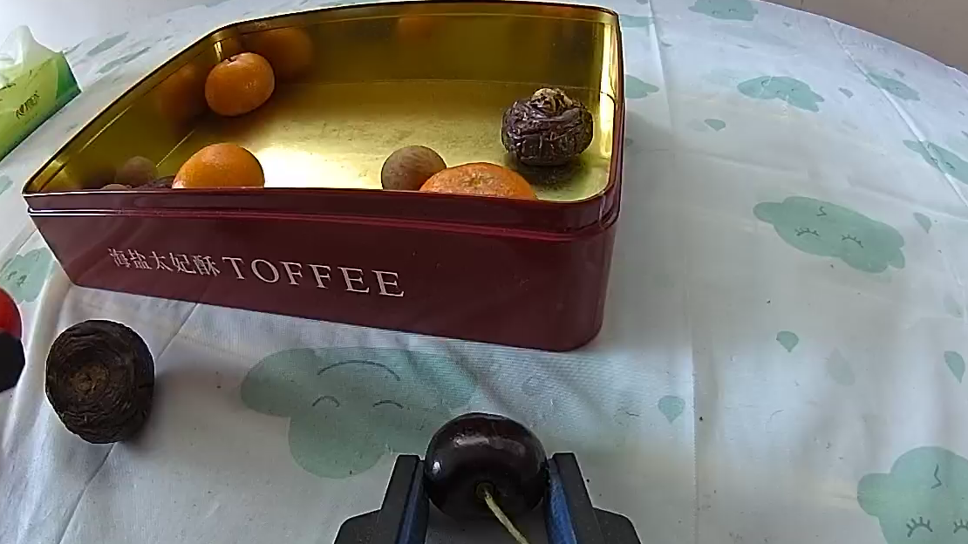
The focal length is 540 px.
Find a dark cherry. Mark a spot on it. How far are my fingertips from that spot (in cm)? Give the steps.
Where the fingertips would meet: at (490, 484), depth ≈ 12.9 cm
Dark cherry: at (475, 450), depth ≈ 11.2 cm
Ahead = object depth - fingertip depth = 11.2 - 12.9 = -1.7 cm
Right of the fingertips ≈ -0.3 cm
Down from the fingertips ≈ -1.2 cm
Distance = √(ahead² + right² + down²) = √((-1.7)² + (-0.3)² + (-1.2)²) = 2.1 cm
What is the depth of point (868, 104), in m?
0.272
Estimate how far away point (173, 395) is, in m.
0.151
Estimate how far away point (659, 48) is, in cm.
31.0
